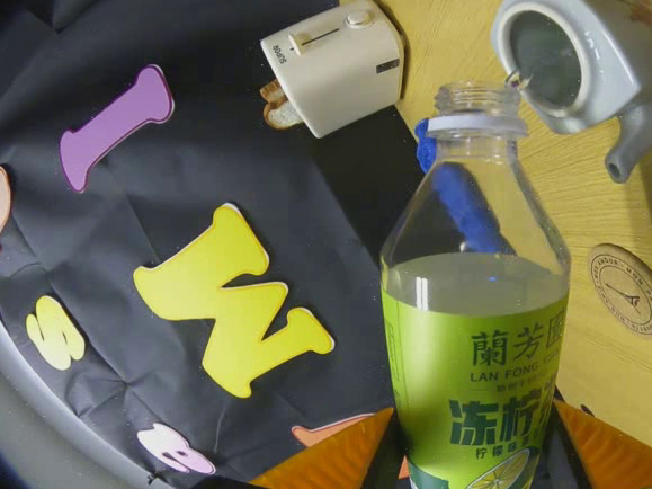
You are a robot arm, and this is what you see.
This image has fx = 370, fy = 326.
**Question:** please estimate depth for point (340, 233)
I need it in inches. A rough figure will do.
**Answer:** The depth at point (340, 233) is 23 inches.

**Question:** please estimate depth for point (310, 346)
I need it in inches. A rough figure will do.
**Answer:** The depth at point (310, 346) is 25 inches.

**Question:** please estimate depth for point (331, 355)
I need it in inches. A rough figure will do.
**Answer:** The depth at point (331, 355) is 25 inches.

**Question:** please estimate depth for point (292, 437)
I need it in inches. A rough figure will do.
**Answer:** The depth at point (292, 437) is 28 inches.

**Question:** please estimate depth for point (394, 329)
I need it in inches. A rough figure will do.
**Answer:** The depth at point (394, 329) is 4 inches.

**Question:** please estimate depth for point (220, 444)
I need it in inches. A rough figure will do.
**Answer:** The depth at point (220, 444) is 29 inches.

